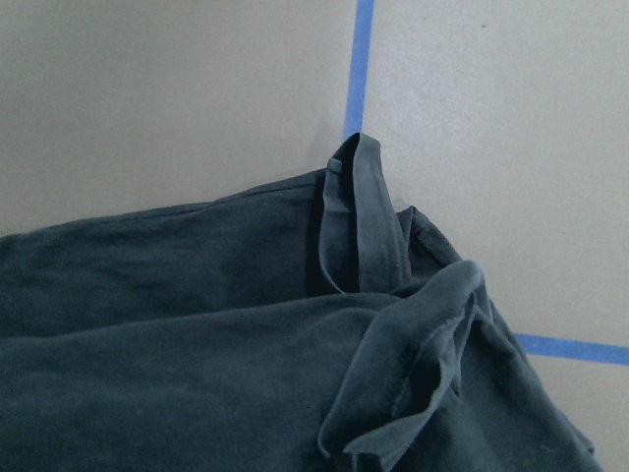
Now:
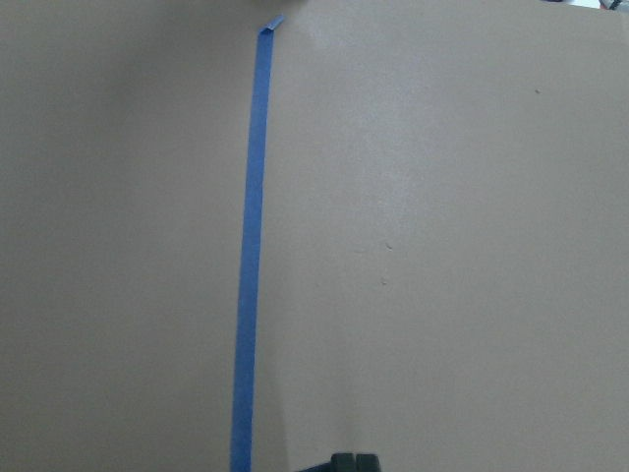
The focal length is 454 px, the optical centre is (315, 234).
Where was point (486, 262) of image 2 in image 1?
[577, 22]
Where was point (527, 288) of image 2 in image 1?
[611, 50]
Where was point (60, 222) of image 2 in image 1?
out of view
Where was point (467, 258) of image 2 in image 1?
[559, 16]
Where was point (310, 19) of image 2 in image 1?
out of view
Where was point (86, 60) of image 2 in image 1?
out of view
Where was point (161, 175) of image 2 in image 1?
out of view
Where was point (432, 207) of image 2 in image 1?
out of view
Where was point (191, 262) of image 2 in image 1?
out of view
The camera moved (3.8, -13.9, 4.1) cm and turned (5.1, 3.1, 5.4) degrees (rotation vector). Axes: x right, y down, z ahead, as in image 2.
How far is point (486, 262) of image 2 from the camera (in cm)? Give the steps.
Match in image 1: (577, 22)
Lens distortion: small
Corrected for the turn = (577, 22) rotated by (-5.1, -3.1, -5.4) degrees = (519, 54)
Disparity in y = 54 − 262 = -208 px
Pixels from centre = 54 − 234 = -180 px
Depth = (focal length × move down − pixels from centre × move ahead) ÷ disparity = (454 × (-13.9) − (-180) × 4.1) ÷ (-208) = (-6310.6 − (-738)) ÷ (-208) = -5572.6 ÷ (-208) = 26.8 cm
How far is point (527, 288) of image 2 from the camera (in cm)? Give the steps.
Match in image 1: (611, 50)
Lens distortion: small
Corrected for the turn = (611, 50) rotated by (-5.1, -3.1, -5.4) degrees = (553, 76)
Disparity in y = 76 − 288 = -212 px
Pixels from centre = 76 − 234 = -158 px
Depth = (focal length × move down − pixels from centre × move ahead) ÷ disparity = (454 × (-13.9) − (-158) × 4.1) ÷ (-212) = (-6310.6 − (-647.8)) ÷ (-212) = -5662.8 ÷ (-212) = 26.7 cm
